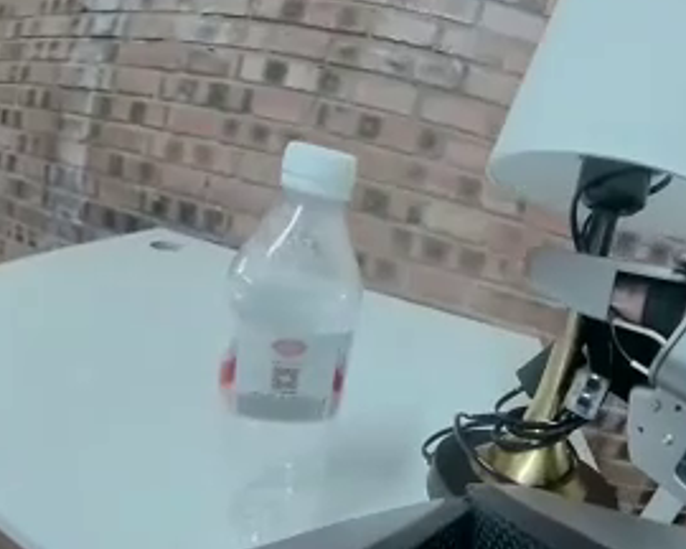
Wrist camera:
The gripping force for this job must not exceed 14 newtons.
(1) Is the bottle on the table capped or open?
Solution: Capped
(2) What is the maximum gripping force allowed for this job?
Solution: The maximum gripping force allowed is 14 newtons.
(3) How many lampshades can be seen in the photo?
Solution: There is one lampshade.
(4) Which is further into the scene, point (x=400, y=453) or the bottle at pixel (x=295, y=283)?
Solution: point (x=400, y=453)
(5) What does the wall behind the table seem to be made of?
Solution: Brick
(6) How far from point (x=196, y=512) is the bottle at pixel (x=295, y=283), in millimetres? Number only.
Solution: 186
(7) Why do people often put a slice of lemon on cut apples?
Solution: Lemon juice helps stop the cut apples from turning brown.
